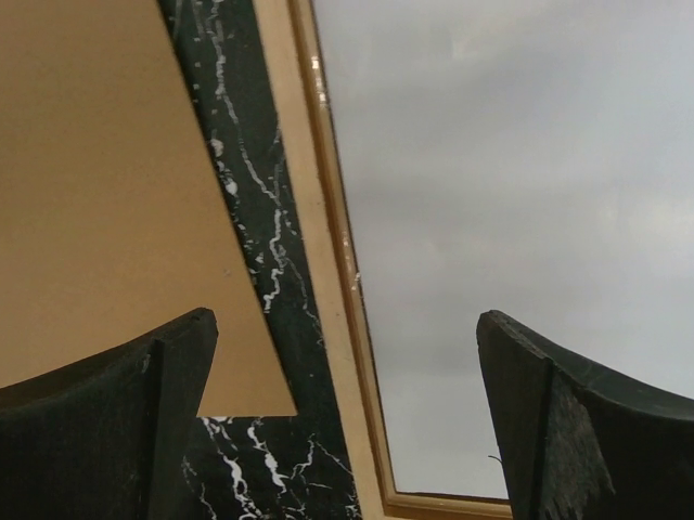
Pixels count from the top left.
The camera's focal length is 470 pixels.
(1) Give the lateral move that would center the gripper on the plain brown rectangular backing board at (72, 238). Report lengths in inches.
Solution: left 7.0 in
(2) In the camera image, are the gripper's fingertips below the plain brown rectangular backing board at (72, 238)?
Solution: yes
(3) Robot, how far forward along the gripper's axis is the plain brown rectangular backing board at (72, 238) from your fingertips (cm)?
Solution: 12.3 cm
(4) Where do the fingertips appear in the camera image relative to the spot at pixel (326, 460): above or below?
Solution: above
